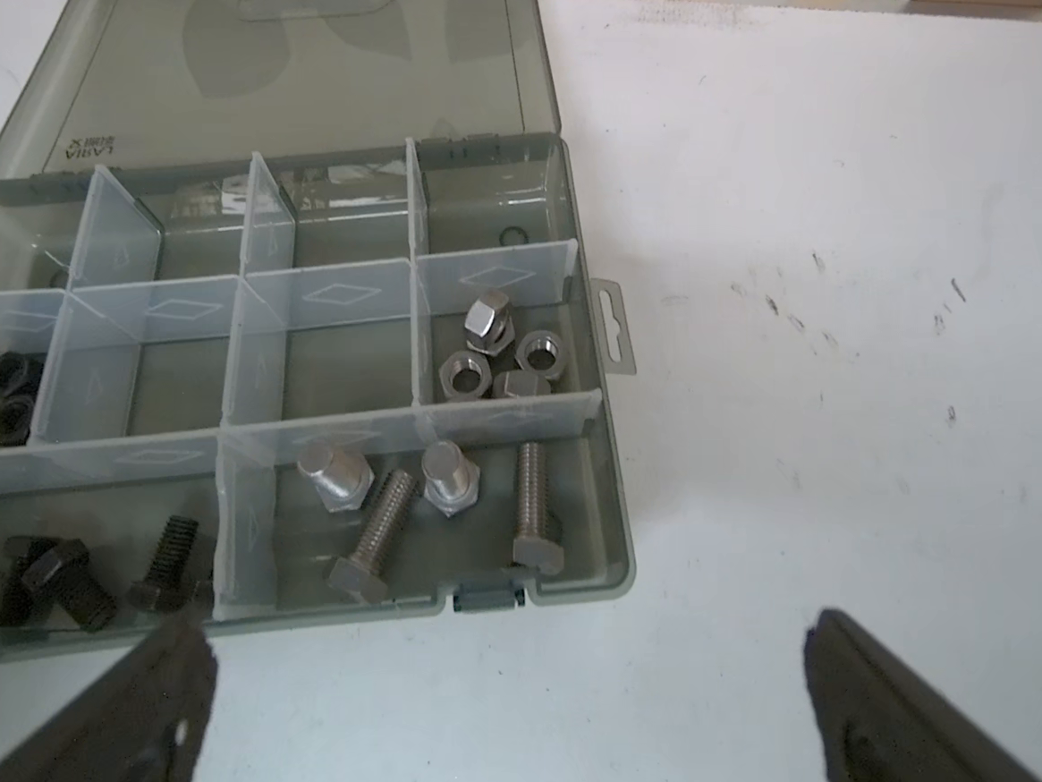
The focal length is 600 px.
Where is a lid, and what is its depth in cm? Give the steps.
Position in the image: (300, 50)
Opposite edges: (34, 70), (540, 29)
Size in pixels = sqrt((540 - 34)^2 + (70 - 29)^2) = 508 px
Actual size ≈ 32.8 cm
Distance = focal length * actual size / size in pixels = 600 * 32.8 / 508 = 38.7 cm
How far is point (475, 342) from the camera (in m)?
0.282
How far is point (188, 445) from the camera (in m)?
0.232
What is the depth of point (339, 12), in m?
0.413
